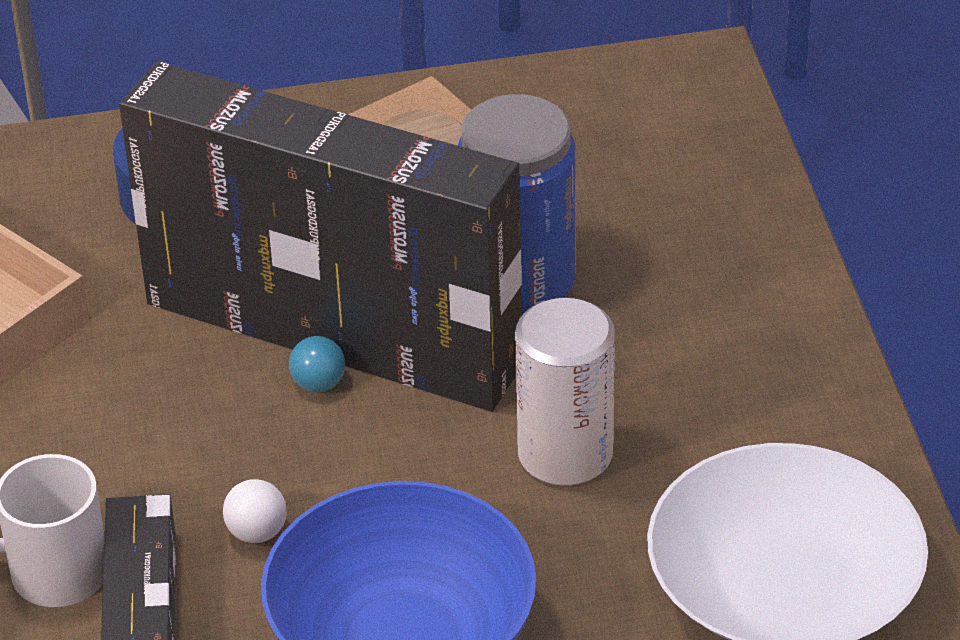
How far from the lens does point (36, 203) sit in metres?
2.182

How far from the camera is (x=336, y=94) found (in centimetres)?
227.1

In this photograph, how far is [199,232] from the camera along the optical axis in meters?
2.016

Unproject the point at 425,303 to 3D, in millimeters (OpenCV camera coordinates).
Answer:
(-38, -11, 1961)

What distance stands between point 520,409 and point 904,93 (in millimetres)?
1772

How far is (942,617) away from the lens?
185.8cm

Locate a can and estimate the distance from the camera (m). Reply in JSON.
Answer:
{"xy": [565, 391], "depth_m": 1.884}

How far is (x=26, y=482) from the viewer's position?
1.882 meters

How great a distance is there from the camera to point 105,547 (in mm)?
1867

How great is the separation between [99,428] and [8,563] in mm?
153

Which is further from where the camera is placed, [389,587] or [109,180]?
[109,180]

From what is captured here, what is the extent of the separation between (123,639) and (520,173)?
1.428 ft

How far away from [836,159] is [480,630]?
5.747 ft

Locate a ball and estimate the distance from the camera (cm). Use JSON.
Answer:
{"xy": [254, 511], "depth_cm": 189.0}

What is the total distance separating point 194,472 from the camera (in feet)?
6.459

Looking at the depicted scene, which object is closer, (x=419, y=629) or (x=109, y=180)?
(x=419, y=629)

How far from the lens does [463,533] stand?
187.8 centimetres

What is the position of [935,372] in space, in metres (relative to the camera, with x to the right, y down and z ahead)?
(0.517, 0.060, 3.219)

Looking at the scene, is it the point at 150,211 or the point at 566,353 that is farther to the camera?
the point at 150,211
